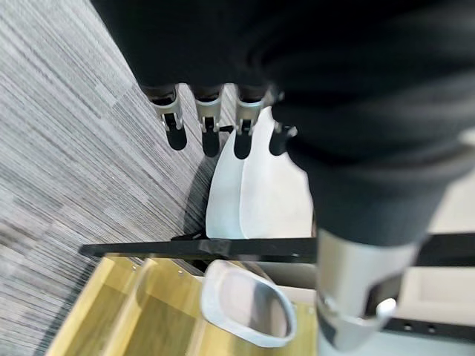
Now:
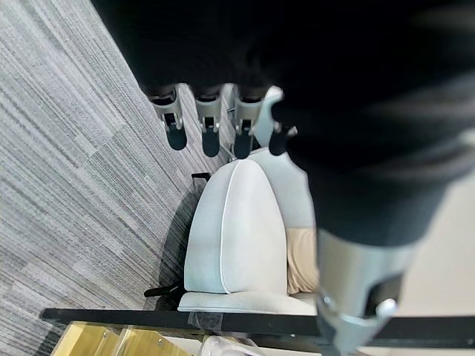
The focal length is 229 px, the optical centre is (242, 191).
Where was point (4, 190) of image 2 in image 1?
[35, 138]
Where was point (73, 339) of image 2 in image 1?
[107, 268]
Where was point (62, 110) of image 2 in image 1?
[80, 58]
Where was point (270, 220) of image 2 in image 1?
[292, 176]
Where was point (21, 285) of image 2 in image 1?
[60, 224]
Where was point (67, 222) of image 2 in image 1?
[95, 171]
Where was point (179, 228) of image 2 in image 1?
[202, 182]
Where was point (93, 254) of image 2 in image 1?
[121, 201]
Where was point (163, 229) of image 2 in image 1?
[186, 182]
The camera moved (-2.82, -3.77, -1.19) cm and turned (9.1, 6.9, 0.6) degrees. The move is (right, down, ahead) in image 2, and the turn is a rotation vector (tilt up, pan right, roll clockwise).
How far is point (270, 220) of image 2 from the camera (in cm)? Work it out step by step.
Same point in image 1: (292, 176)
Lens distortion: small
Corrected for the turn = (292, 176) rotated by (-9.1, -6.9, -0.6) degrees = (264, 212)
Shift in y = 212 - 220 = -8 px, too small to triangulate
Estimated depth ≈ 101.6 cm
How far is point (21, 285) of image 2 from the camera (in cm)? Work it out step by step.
Same point in image 1: (60, 224)
Lens distortion: small
Corrected for the turn = (60, 224) rotated by (-9.1, -6.9, -0.6) degrees = (2, 271)
Shift in x = 2 - 21 = -19 px
Pixels from centre = 2 - 242 = -240 px
Depth = (focal length × move right - pixels from centre × move ahead) / shift = (229 × (-2.82) - (-240) × (-1.19)) / (-19) = (-645.78 - 285.6) / (-19) = -931.38 / (-19) = 49.0 cm
